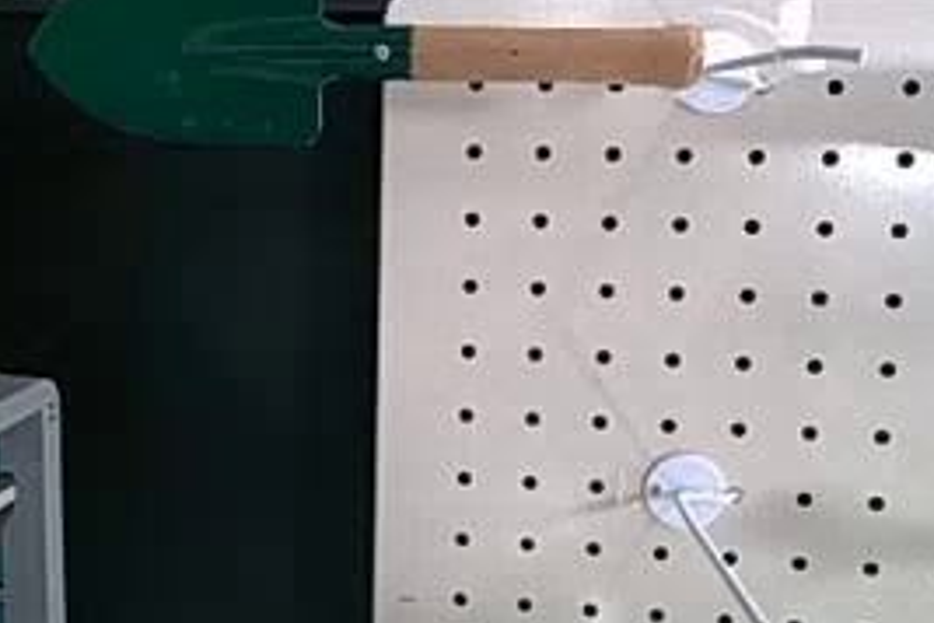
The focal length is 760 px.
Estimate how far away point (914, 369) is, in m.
0.316
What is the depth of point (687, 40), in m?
0.243
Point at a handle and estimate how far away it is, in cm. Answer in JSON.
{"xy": [592, 54], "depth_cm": 24.3}
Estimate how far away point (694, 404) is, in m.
0.324
